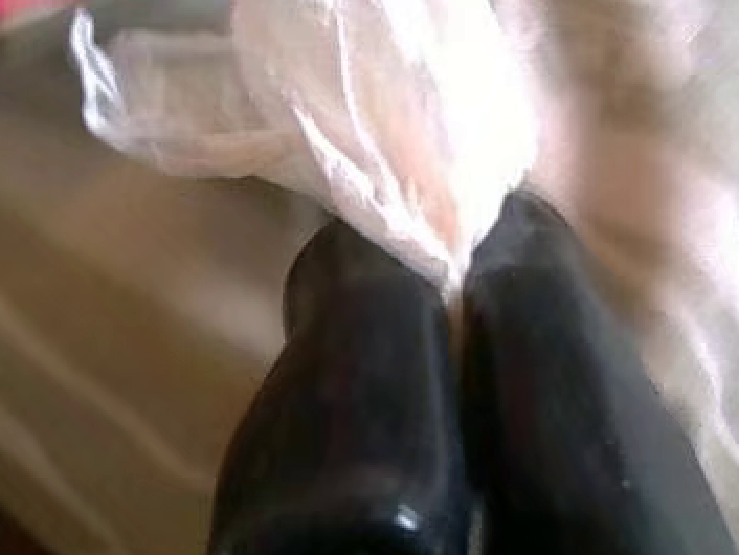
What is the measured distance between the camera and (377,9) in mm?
86

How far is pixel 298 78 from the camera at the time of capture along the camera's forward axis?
8.2 centimetres

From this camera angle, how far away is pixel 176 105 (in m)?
0.097

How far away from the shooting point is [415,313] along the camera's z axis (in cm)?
6.5

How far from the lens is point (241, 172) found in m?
0.090
